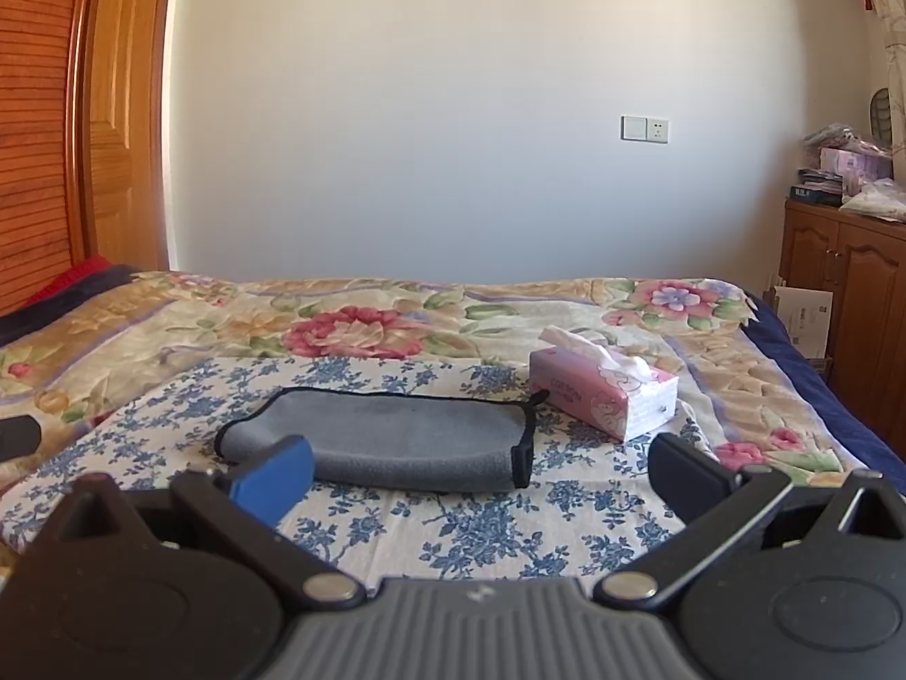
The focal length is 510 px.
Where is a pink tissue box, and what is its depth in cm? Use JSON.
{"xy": [615, 402], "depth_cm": 50.9}
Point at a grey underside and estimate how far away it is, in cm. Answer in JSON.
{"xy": [405, 443], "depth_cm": 49.9}
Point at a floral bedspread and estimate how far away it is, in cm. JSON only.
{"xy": [134, 337], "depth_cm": 78.0}
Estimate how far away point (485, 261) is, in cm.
189.9
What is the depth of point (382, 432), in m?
0.514
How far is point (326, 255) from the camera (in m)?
1.949
